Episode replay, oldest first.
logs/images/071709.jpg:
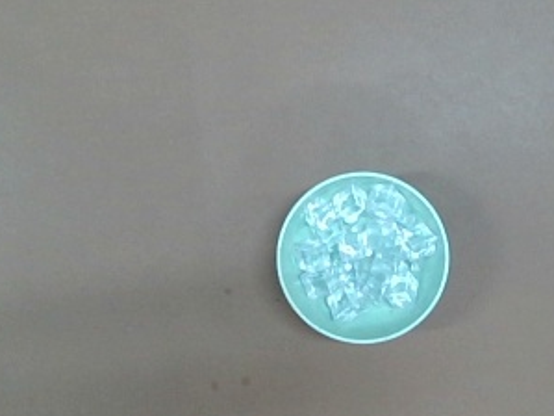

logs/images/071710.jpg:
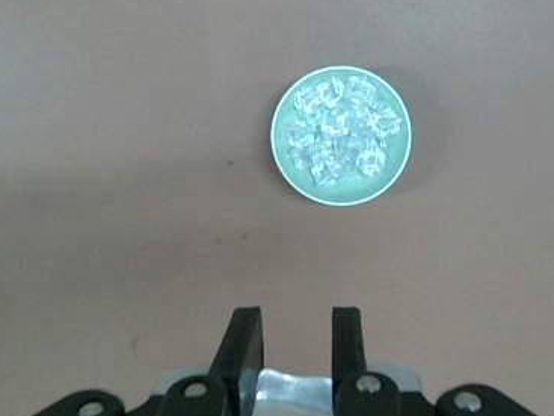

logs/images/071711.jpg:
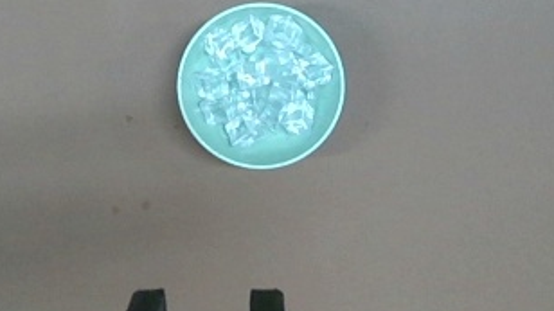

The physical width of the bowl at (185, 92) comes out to 0.14 m.
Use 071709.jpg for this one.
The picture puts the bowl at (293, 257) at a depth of 0.57 m.
